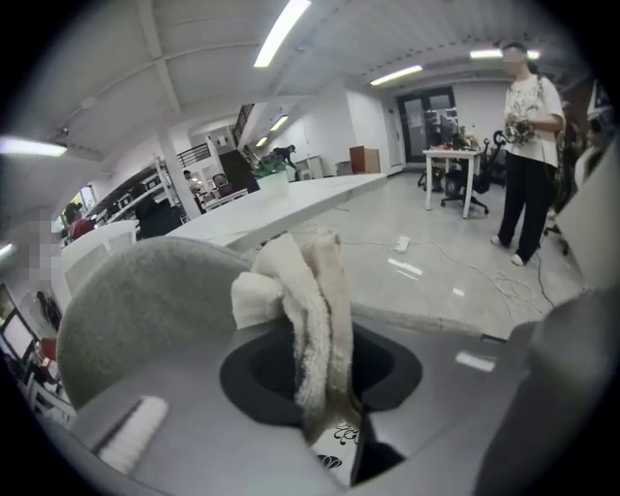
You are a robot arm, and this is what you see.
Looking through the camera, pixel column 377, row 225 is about 1634mm away.
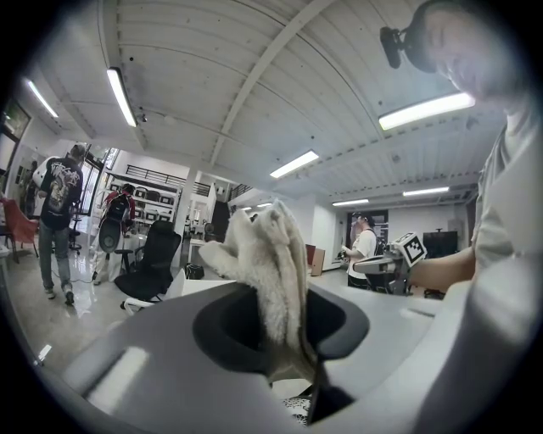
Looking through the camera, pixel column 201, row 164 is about 3121mm away.
